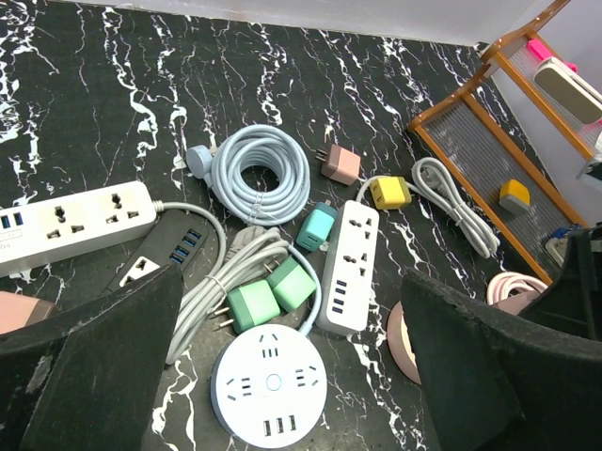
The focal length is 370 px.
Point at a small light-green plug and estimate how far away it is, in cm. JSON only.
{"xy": [251, 303], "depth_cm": 36.5}
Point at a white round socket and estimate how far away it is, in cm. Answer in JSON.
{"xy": [268, 380], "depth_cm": 33.9}
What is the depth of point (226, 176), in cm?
39.2
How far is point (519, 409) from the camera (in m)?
0.07
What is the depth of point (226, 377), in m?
0.33
